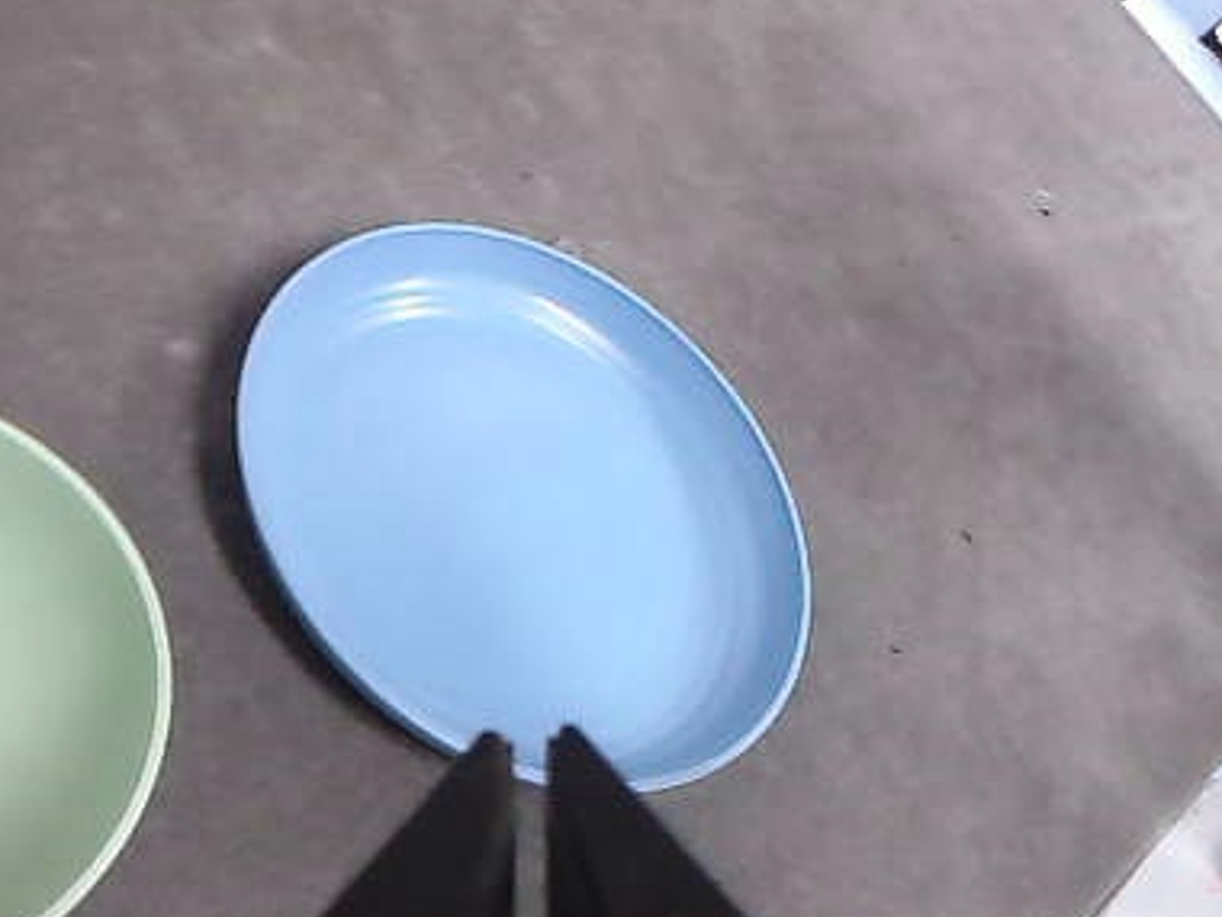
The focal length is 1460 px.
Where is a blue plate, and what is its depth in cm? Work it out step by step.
Pixel: (525, 509)
Opposite edges: (290, 279), (751, 740)
Apparent size = √((751 − 290)² + (740 − 279)²) = 652 px
True size ≈ 19.8 cm
Depth = focal length × true size / apparent size = 1460 × 19.8 / 652 = 44.3 cm
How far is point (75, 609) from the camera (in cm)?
34.6
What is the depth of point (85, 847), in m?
0.31
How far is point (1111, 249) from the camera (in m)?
0.79
